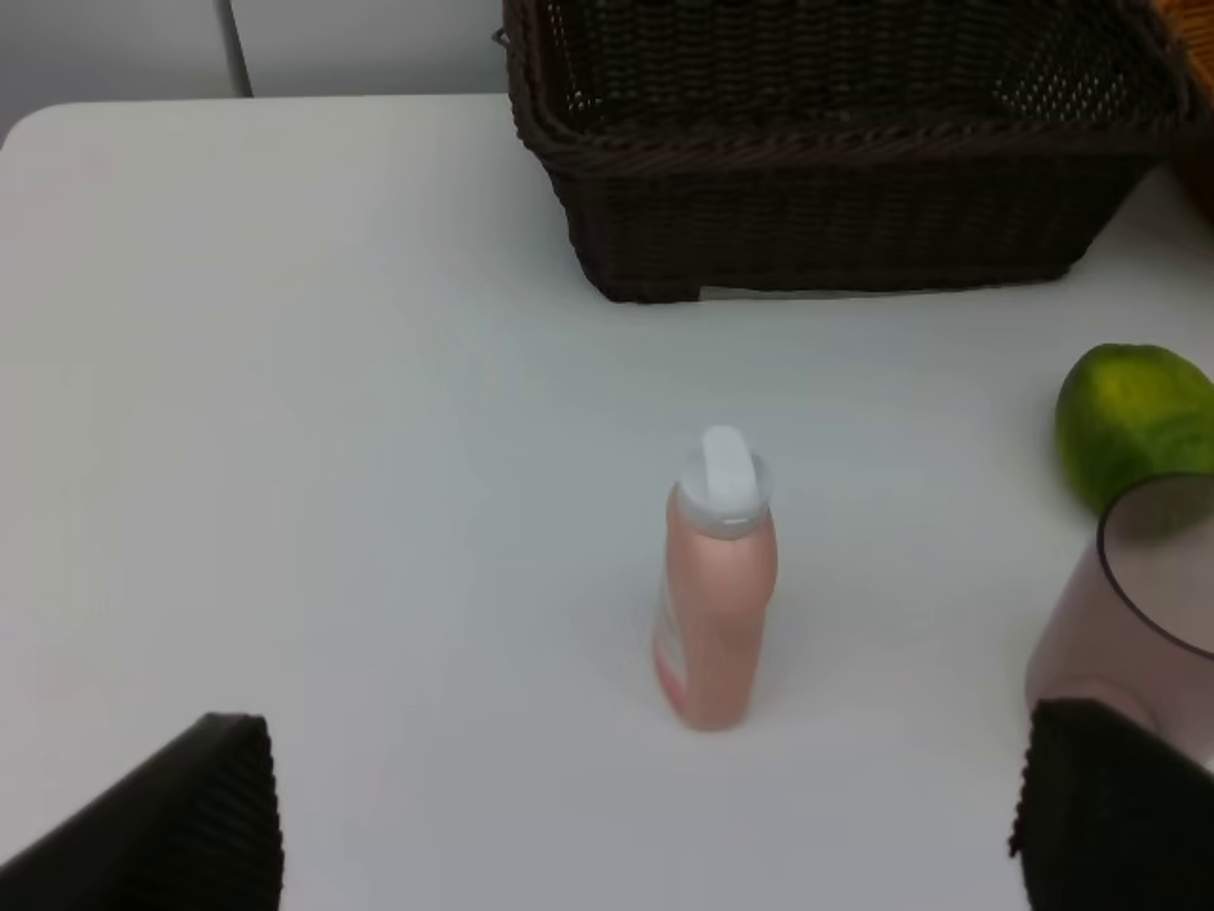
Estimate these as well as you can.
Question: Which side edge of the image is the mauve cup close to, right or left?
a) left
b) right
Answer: b) right

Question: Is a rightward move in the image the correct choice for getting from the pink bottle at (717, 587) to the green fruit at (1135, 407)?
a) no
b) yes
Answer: b) yes

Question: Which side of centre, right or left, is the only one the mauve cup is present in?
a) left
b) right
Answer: b) right

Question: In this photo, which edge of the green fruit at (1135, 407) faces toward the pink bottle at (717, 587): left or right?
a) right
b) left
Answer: b) left

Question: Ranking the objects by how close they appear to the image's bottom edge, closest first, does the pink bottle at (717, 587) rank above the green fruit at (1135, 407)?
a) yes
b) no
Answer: a) yes

